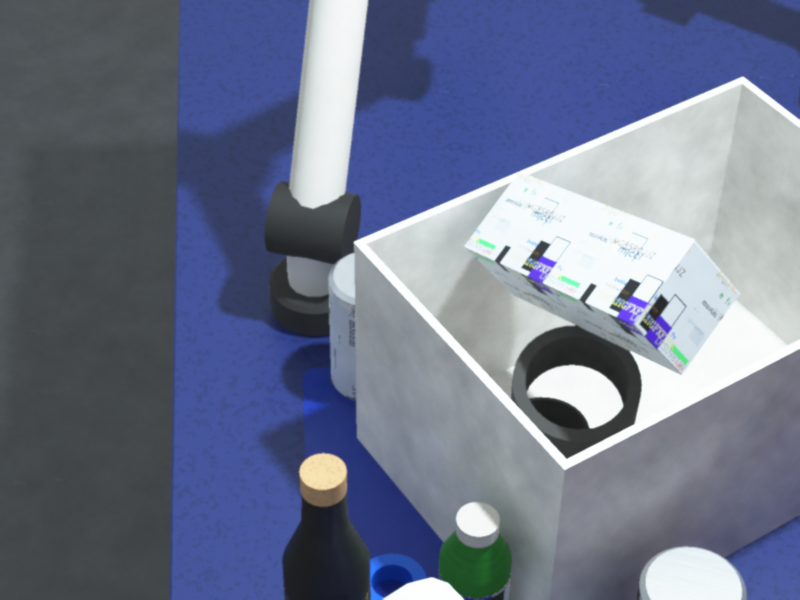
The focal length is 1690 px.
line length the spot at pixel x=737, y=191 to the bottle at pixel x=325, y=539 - 2 ft.
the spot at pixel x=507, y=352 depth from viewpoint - 5 ft.
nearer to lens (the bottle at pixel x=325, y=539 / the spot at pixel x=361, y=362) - The bottle at pixel x=325, y=539.
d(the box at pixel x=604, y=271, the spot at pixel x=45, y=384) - 5 ft.
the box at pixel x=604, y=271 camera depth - 4 ft.
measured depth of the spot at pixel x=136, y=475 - 8 ft.
